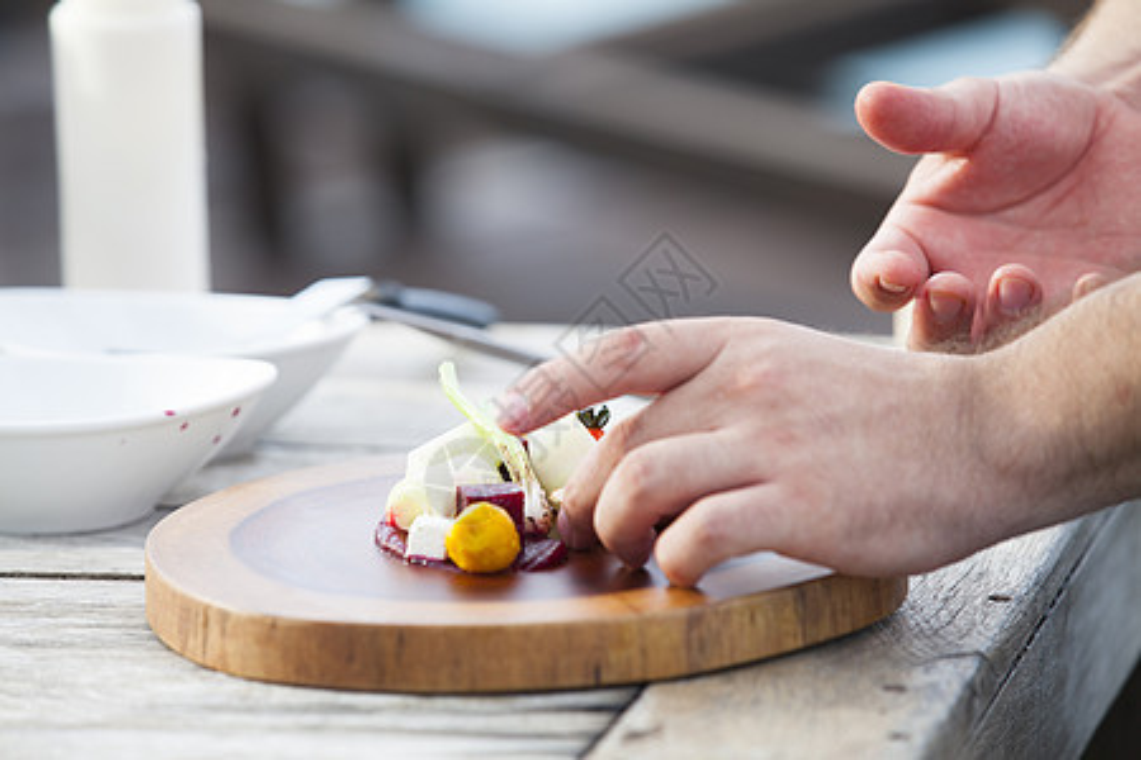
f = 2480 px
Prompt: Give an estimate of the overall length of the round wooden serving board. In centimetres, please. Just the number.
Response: 25.5

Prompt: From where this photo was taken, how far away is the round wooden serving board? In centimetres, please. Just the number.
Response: 82.1

